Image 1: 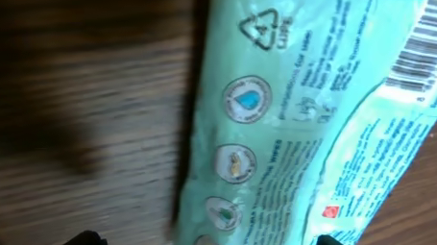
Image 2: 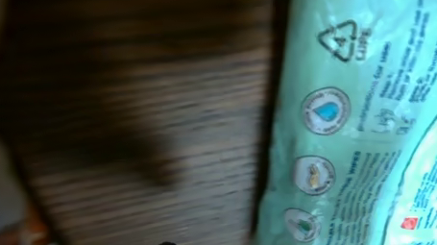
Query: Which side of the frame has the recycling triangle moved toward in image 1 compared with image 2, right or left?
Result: left
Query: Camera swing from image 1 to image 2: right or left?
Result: left
